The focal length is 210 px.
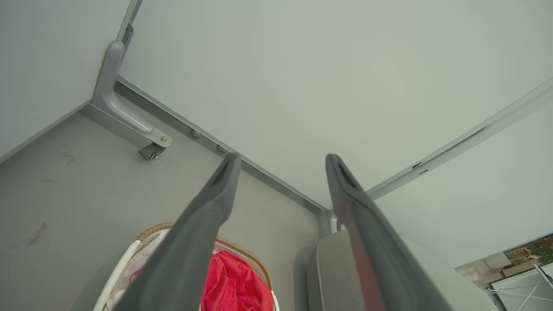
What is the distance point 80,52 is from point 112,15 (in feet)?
0.293

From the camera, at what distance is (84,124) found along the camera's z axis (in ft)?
1.761

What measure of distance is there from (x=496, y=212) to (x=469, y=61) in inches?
34.36

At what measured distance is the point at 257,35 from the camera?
1.734 feet

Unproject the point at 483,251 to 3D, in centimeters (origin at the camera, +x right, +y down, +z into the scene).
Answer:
(123.8, 62.2, 118.9)

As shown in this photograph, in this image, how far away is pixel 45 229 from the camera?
1.222ft

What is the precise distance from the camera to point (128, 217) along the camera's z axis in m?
0.483

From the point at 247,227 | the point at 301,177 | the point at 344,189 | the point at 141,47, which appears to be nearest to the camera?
the point at 344,189

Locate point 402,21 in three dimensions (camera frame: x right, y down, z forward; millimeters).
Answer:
(301, -303, 490)

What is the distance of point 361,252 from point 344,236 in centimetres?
65.6

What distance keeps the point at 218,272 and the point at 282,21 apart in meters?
0.573

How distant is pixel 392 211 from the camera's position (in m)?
0.956

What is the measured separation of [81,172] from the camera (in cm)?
47.1

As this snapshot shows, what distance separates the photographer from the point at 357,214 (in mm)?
73

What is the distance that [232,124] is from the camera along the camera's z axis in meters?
0.695

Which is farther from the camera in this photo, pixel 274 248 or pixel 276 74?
pixel 274 248

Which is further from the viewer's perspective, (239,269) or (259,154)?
(259,154)

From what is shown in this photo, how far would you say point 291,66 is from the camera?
1.884 feet

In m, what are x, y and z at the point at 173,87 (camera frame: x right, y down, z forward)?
(-0.307, -0.181, 0.620)

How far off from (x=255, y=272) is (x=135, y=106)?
624mm

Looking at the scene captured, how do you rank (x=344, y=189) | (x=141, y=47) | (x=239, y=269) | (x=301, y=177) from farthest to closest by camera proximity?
(x=301, y=177)
(x=141, y=47)
(x=239, y=269)
(x=344, y=189)

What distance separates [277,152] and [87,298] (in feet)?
1.949
